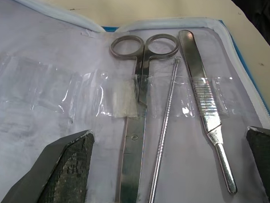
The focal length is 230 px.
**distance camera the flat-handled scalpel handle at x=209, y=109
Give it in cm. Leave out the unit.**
11.3

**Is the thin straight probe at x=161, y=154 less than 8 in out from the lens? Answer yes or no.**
yes

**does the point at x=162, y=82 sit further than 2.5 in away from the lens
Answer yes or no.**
yes

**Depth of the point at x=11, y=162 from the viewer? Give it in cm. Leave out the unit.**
9.2

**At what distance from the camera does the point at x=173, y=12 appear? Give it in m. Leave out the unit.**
0.200

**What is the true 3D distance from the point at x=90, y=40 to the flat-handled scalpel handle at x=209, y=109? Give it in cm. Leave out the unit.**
9.4

